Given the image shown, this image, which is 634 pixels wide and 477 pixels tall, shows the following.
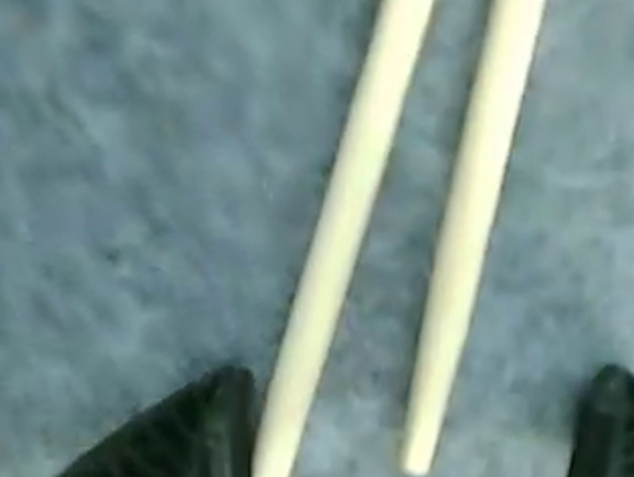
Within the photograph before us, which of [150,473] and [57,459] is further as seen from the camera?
[57,459]

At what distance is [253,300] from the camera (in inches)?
5.07

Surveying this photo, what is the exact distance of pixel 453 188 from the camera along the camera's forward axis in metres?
0.125

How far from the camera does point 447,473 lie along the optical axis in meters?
0.131

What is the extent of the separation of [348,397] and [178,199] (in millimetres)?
37

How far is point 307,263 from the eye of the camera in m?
0.126

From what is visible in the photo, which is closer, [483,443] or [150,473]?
[150,473]

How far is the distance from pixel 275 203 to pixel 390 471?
42 millimetres

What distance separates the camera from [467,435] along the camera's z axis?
0.427 feet

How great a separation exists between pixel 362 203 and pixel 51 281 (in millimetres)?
45

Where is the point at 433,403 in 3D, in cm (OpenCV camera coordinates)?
(1.6, 2.3, 12.7)

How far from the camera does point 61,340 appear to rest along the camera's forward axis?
0.130 meters

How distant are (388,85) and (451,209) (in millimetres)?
19

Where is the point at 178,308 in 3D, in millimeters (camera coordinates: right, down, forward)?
(-20, 10, 129)

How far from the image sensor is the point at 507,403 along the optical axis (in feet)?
0.425

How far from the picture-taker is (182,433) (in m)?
0.111

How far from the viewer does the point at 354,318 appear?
0.129 m

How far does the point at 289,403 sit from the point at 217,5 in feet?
0.183

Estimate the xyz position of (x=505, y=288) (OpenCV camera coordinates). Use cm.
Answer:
(2.7, 0.7, 12.8)
